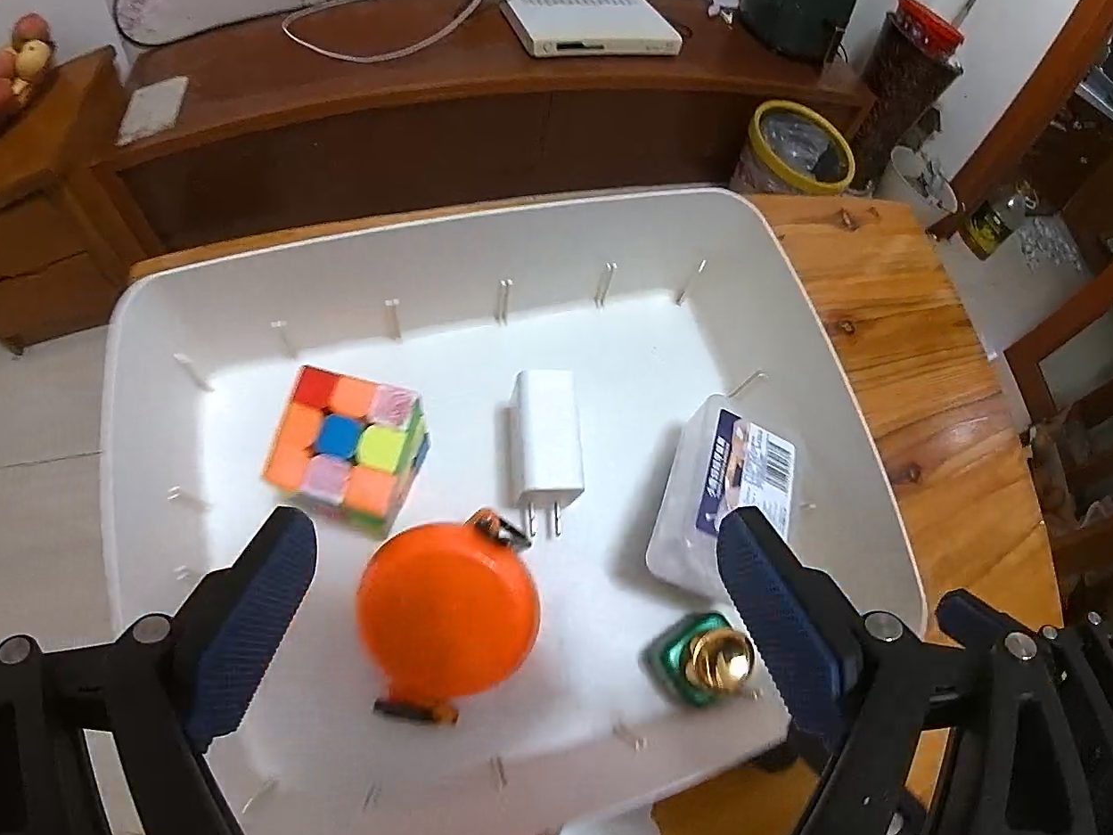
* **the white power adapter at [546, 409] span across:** 2.9 cm.
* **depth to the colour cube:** 21.3 cm.
